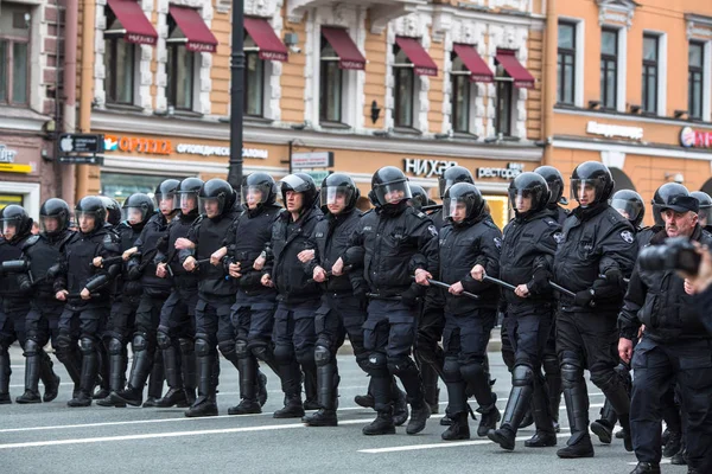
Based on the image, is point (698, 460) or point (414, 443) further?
point (414, 443)

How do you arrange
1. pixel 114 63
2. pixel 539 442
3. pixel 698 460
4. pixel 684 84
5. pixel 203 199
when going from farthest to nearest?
pixel 684 84, pixel 114 63, pixel 203 199, pixel 539 442, pixel 698 460

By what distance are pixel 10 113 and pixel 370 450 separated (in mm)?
17642

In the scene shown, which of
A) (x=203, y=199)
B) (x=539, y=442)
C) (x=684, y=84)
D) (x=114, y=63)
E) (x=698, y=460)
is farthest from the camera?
(x=684, y=84)

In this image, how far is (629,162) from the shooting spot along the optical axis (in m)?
38.5

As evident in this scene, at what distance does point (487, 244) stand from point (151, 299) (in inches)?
159

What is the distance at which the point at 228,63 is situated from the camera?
3122 centimetres

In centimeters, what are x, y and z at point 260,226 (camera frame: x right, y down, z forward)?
(-81, -9, 1415)

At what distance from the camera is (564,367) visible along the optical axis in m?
11.3

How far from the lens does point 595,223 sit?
1124cm

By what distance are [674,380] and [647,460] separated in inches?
19.8

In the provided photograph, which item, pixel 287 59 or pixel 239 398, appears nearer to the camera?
pixel 239 398

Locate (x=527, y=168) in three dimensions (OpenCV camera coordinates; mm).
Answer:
(3781, -1505, 36969)

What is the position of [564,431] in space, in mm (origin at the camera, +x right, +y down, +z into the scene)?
(1623, 1521, 13062)

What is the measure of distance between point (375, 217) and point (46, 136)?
16280 millimetres

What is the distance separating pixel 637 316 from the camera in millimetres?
10039

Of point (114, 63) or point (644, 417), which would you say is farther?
point (114, 63)

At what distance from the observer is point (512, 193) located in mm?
11953

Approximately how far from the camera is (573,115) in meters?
37.4

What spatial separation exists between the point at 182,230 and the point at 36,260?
5.88ft

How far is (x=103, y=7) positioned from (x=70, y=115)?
2.04m

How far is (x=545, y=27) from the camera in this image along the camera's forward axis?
121 feet

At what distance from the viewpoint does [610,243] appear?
36.5 feet
